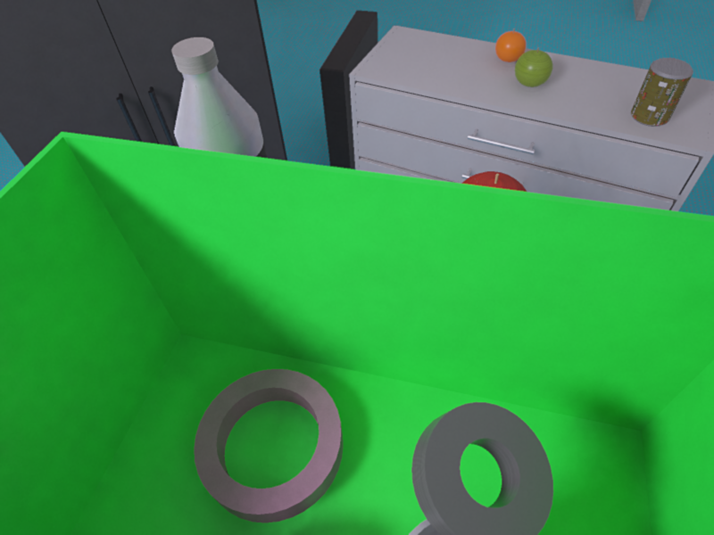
**Question:** depth of the spot at (198, 245)
Answer in centimetres.
**Answer:** Roughly 34.3 cm.

**Question:** In this picture, how far from the camera is the spot at (371, 262)? Answer in centimetres.
**Answer:** Maybe 30.9 cm.

**Question:** Camera distance of the spot at (606, 29)? Answer in centimetres.
**Answer:** Approximately 244.0 cm.

